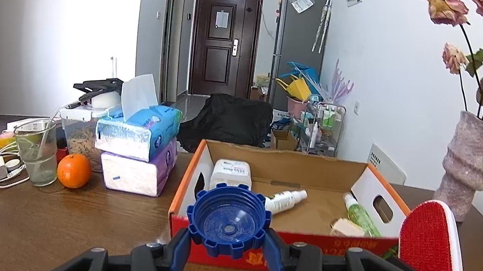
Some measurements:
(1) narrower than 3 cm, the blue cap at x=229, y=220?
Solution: No
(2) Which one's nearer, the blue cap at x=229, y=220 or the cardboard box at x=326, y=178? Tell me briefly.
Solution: Going with the blue cap.
